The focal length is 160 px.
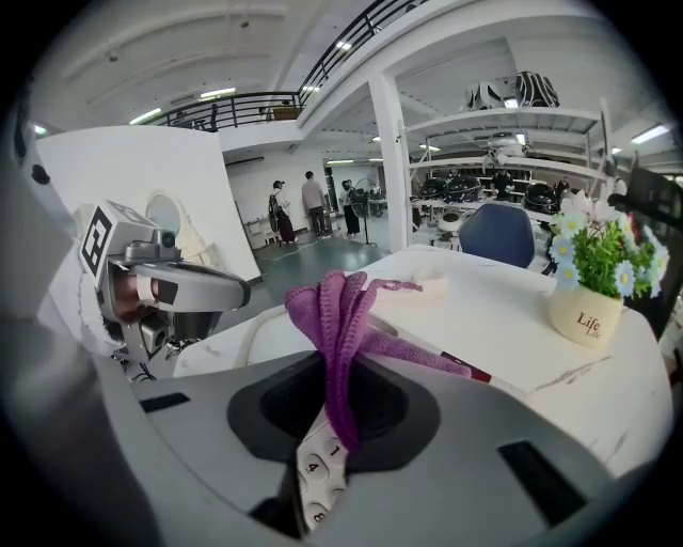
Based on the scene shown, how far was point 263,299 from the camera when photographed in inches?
73.87

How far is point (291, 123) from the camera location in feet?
9.219

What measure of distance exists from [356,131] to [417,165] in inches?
124.18

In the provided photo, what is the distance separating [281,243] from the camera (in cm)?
430.8

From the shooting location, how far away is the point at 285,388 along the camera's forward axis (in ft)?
0.222

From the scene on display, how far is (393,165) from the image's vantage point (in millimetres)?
1624

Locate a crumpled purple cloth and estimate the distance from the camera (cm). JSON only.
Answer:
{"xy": [339, 311], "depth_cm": 9.9}

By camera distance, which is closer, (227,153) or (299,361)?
(299,361)

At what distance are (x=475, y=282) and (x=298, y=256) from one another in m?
2.990

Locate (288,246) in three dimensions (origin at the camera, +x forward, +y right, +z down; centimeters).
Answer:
(388.8, -127.1, -61.7)

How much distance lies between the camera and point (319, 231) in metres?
4.144

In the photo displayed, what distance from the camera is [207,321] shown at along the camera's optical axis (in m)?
0.141

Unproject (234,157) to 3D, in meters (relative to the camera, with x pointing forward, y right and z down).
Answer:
(3.095, -2.620, -2.819)

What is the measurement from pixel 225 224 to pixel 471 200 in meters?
2.752

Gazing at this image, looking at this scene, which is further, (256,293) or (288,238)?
(288,238)

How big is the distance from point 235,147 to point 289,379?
4.096m

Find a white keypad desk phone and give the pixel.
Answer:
(315, 470)

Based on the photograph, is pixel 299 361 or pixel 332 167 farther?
pixel 332 167

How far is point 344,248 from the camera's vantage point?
10.144ft
